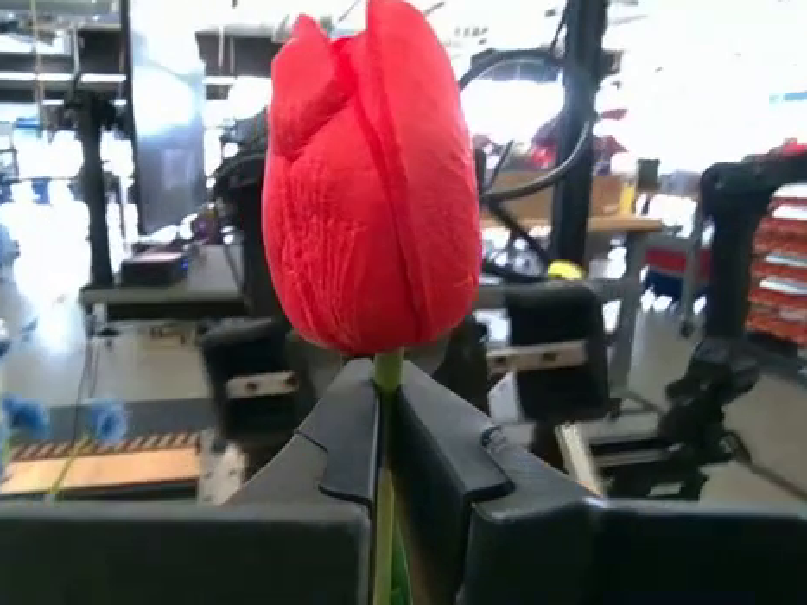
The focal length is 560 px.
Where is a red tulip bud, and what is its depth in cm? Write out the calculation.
Pixel: (370, 208)
Edges: (350, 37), (385, 350)
Span in the image = √((385 - 350)² + (350 - 37)²) = 315 px
Real span ≈ 4.9 cm
Distance = focal length × real span / span in the image = 560 × 4.9 / 315 = 8.7 cm
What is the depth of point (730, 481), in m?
2.516
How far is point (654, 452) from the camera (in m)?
0.806
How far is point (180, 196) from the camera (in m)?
1.331
